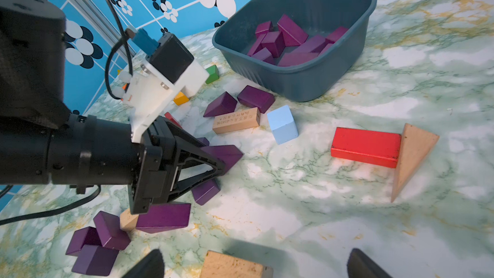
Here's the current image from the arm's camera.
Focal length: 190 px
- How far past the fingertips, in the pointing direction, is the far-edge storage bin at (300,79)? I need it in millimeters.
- 178 mm
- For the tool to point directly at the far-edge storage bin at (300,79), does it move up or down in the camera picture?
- Up
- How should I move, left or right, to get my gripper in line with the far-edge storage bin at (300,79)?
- Right
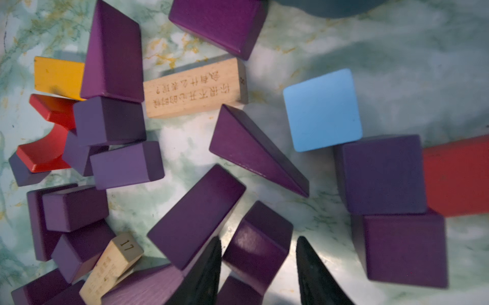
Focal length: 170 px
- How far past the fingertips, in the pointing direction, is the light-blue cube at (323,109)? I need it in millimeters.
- 17 mm
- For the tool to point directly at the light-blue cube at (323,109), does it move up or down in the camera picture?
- Up
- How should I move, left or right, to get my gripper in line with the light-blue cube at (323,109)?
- Right
